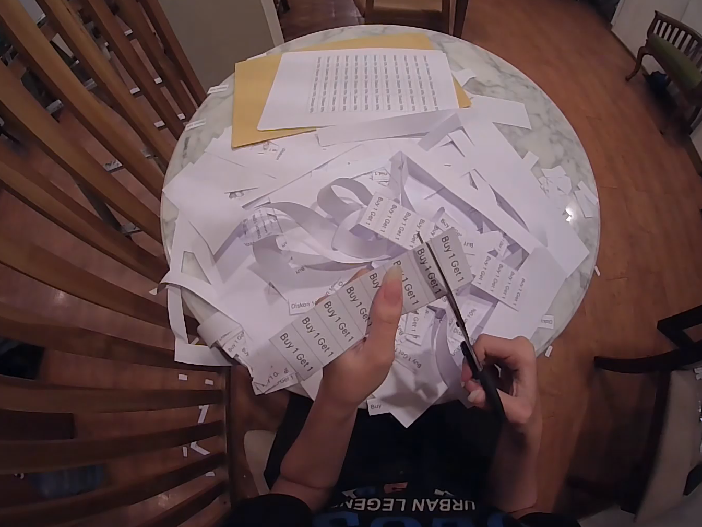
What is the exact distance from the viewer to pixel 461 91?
448mm

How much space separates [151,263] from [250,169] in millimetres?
368

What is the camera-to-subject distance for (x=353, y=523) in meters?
0.244

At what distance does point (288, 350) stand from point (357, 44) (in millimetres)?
562

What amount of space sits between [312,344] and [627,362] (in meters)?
1.336

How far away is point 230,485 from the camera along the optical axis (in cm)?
79.7

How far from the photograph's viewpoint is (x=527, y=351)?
0.233 meters

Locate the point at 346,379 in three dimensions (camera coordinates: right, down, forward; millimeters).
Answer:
(-2, 81, 216)

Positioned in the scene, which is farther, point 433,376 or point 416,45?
point 416,45

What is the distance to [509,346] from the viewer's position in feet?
0.788

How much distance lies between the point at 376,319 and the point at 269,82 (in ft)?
1.553

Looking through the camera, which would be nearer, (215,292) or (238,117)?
(215,292)

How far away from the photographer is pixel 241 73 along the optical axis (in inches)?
19.74

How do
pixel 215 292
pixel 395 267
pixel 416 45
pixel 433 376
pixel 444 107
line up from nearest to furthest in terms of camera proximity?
pixel 395 267 < pixel 433 376 < pixel 215 292 < pixel 444 107 < pixel 416 45

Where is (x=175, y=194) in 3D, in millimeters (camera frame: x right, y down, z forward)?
(-260, -103, 422)

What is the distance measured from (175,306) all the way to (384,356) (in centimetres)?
30.1

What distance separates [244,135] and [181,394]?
0.592 meters

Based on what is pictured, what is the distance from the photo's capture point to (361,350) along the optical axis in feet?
0.697

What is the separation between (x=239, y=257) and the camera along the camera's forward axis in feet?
1.217

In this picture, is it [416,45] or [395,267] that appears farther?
[416,45]

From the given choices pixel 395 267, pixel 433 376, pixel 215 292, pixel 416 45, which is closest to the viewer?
pixel 395 267

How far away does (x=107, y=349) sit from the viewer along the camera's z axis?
0.481m

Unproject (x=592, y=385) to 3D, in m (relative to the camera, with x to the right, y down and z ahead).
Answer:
(0.886, 0.442, 0.868)
